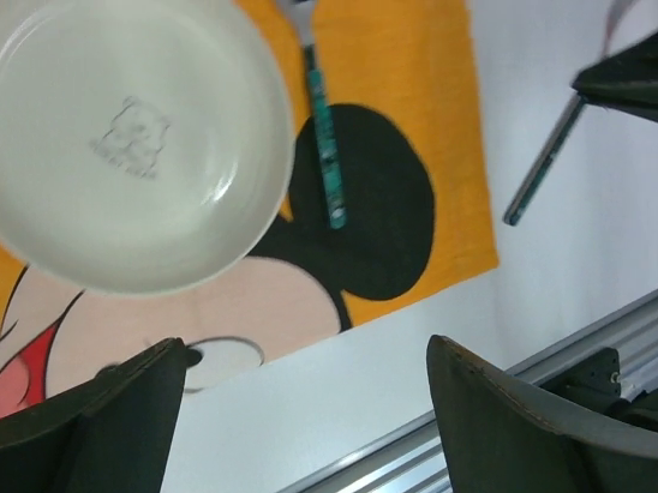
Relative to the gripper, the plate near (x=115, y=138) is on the left.
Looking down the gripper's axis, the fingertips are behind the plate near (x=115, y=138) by 0.177 metres.
